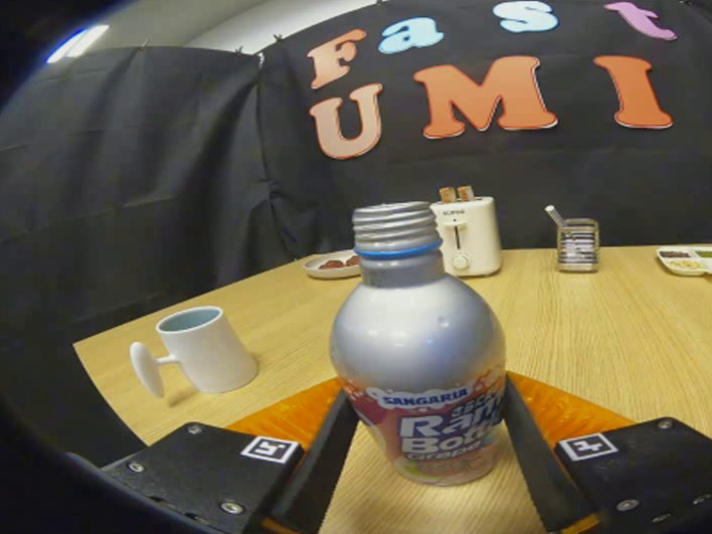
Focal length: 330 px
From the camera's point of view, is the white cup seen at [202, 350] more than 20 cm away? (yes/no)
yes
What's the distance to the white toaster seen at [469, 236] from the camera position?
From the viewpoint of this photo, the white toaster seen at [469, 236] is 53.7 cm away.
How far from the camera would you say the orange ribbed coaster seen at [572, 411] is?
From the viewpoint of this photo, the orange ribbed coaster seen at [572, 411] is 8.6 cm away.
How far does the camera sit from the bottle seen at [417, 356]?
The bottle seen at [417, 356] appears at a camera distance of 9.4 cm.
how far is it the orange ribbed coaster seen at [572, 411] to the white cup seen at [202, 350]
The orange ribbed coaster seen at [572, 411] and the white cup seen at [202, 350] are 29.8 cm apart.
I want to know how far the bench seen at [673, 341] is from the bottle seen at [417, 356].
The bottle seen at [417, 356] lies at a distance from the bench seen at [673, 341] of about 29.8 cm.
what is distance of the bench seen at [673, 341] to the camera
The picture puts the bench seen at [673, 341] at a depth of 19.4 cm.
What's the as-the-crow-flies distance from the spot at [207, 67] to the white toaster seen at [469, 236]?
Measured point to point, the spot at [207, 67] and the white toaster seen at [469, 236] are 116.4 cm apart.
